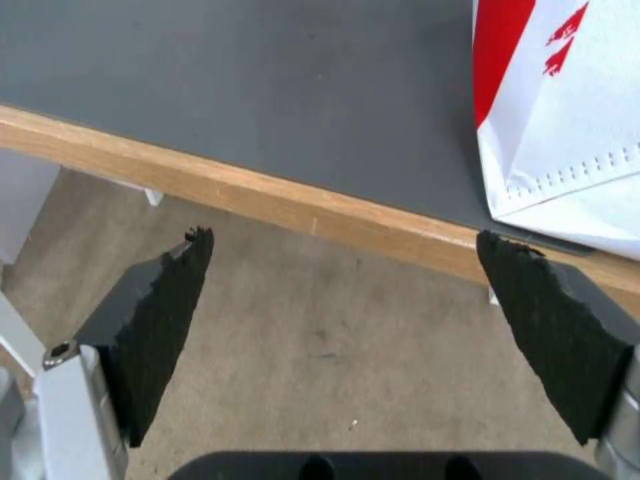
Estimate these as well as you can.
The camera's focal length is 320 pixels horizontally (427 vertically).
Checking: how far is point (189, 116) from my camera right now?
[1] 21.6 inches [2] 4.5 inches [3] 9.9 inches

3

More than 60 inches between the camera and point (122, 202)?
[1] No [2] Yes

1

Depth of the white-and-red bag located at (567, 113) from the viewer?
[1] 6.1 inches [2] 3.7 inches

1

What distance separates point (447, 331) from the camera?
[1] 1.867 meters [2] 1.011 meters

2

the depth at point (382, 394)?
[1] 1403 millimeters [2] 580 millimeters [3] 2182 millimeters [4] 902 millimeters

4

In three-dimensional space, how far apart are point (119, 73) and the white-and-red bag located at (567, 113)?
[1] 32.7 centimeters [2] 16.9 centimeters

1

